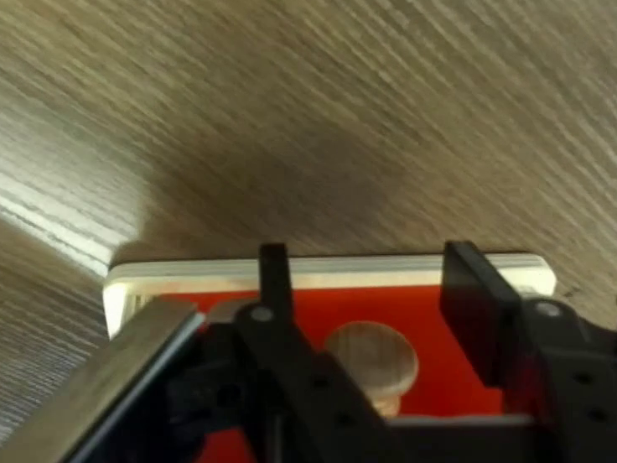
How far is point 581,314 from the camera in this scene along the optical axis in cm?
23.7

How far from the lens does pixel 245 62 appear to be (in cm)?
16.9

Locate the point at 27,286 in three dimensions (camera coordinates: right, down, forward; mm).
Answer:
(-96, 19, 206)

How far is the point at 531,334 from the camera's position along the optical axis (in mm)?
118

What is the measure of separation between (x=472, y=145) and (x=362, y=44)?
0.048 meters

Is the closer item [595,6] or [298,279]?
[595,6]

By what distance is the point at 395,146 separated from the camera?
18.8 centimetres

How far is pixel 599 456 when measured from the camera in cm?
8.1

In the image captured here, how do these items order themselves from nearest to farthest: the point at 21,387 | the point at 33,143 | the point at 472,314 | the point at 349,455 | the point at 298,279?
1. the point at 349,455
2. the point at 472,314
3. the point at 33,143
4. the point at 298,279
5. the point at 21,387

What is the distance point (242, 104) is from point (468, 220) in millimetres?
85

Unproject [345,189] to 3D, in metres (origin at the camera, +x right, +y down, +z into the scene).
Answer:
(0.012, -0.013, 0.195)

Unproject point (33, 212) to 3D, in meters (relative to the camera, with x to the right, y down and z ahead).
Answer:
(-0.087, -0.006, 0.189)

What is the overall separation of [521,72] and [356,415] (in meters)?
0.126

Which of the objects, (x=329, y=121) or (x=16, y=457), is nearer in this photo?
(x=16, y=457)

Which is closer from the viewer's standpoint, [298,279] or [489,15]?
[489,15]

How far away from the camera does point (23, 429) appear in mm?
91

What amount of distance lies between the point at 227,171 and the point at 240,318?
73 mm

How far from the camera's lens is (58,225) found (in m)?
0.193

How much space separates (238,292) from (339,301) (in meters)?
0.033

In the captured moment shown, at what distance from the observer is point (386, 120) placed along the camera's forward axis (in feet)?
0.600

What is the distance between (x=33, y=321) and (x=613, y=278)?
208 mm

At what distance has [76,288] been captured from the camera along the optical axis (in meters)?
0.208

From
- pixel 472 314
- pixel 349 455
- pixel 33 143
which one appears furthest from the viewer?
pixel 33 143
